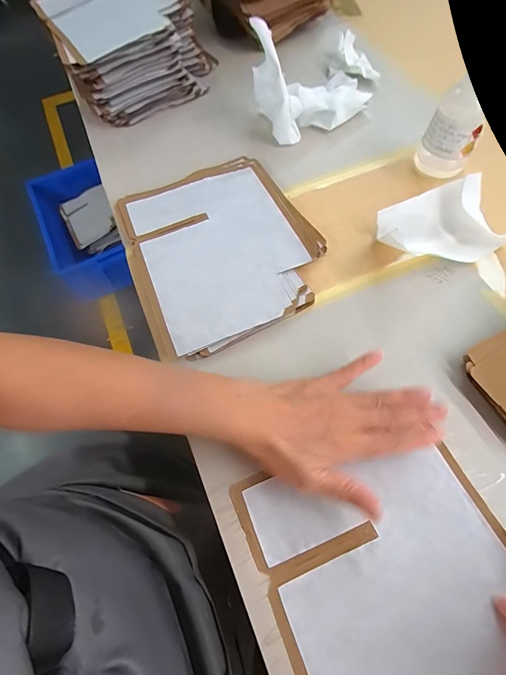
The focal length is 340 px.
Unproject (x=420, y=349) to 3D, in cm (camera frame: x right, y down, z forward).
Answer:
(17.8, 1.3, 36.6)

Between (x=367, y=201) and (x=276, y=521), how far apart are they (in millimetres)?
401

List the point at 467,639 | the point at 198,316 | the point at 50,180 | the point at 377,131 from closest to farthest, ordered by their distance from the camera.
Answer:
the point at 467,639
the point at 198,316
the point at 377,131
the point at 50,180

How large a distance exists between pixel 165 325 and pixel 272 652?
0.290 m

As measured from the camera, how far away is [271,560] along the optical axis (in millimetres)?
279

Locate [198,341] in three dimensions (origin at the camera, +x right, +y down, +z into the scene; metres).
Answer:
(-0.056, 0.004, 0.354)

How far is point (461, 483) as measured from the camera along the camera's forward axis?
0.990 ft

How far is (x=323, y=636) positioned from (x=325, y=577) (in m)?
0.037

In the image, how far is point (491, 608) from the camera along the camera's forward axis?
25.8 centimetres

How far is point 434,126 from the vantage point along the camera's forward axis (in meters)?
0.428

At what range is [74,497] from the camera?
1.136 ft

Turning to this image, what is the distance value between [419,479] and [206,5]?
0.902m

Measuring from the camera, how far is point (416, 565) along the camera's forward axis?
0.900 feet

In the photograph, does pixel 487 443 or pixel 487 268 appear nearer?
pixel 487 443

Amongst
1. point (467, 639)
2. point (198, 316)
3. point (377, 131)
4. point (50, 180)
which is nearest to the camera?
point (467, 639)

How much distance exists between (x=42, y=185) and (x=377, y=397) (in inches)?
57.91

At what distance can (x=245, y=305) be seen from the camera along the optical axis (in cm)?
37.4

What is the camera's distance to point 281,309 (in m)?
0.369

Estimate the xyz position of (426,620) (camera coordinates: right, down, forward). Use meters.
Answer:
(0.130, 0.212, 0.258)

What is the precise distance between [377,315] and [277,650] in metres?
0.311

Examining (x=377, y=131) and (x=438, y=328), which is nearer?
(x=438, y=328)

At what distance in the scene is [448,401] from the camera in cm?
33.4

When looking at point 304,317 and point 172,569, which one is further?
point 304,317
